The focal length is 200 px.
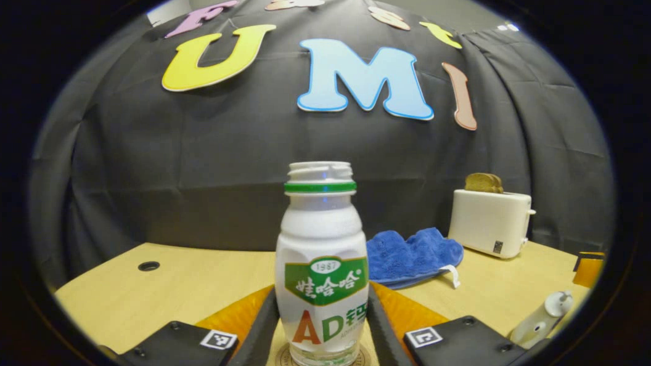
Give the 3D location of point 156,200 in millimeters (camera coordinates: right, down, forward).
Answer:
(-424, 38, 360)

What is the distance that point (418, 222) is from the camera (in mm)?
449

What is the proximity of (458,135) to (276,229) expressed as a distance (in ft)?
1.821

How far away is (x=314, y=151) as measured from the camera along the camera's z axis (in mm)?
406

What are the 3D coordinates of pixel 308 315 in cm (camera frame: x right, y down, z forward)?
(-0.9, 8.0, 8.3)

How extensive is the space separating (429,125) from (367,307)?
486 mm

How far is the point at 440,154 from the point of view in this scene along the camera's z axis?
17.50 inches

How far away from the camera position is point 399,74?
1.397 ft

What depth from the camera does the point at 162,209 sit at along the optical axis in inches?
14.34

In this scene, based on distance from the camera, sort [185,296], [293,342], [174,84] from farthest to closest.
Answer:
1. [174,84]
2. [185,296]
3. [293,342]

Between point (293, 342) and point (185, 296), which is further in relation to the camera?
point (185, 296)

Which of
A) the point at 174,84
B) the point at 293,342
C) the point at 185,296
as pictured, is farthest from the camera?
the point at 174,84

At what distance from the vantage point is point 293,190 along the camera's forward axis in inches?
3.75

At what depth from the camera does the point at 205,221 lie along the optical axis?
0.383 metres

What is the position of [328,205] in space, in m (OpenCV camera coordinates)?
(0.002, 0.012, 0.095)

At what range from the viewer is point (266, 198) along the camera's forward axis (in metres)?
0.401

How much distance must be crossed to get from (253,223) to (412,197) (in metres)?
0.376

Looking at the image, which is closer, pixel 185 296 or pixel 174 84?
pixel 185 296

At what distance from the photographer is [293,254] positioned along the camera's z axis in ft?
0.288

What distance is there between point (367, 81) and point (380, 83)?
35 mm

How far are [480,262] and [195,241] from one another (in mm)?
630

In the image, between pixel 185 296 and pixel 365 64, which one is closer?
pixel 185 296
